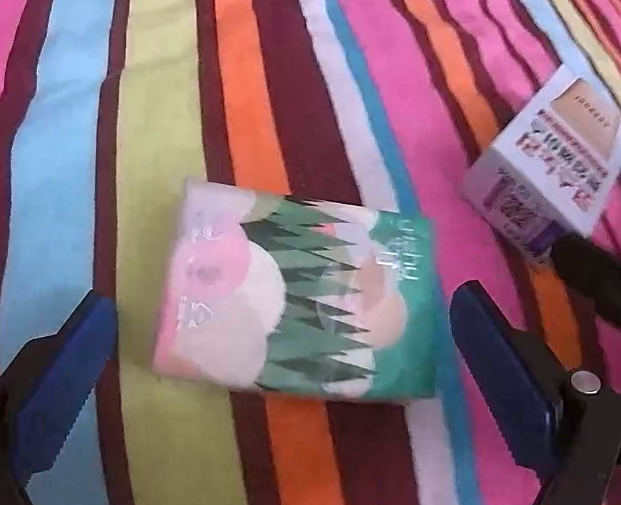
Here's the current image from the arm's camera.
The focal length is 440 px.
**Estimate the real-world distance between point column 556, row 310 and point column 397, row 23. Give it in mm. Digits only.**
143

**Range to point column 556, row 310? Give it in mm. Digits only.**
144

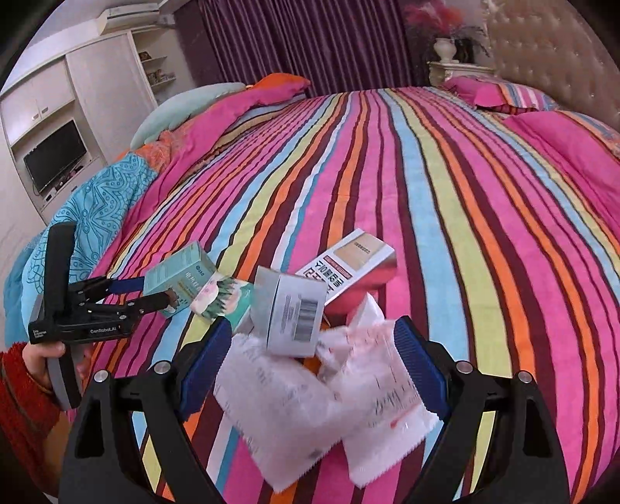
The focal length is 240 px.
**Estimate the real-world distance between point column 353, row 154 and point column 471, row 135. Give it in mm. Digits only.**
283

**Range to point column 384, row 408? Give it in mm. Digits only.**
106

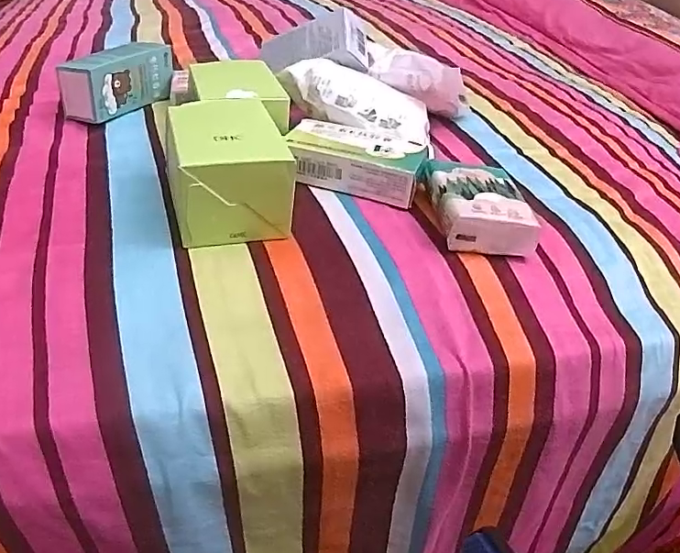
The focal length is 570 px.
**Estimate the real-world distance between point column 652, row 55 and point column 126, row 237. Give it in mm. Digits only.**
748

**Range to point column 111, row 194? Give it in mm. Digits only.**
313

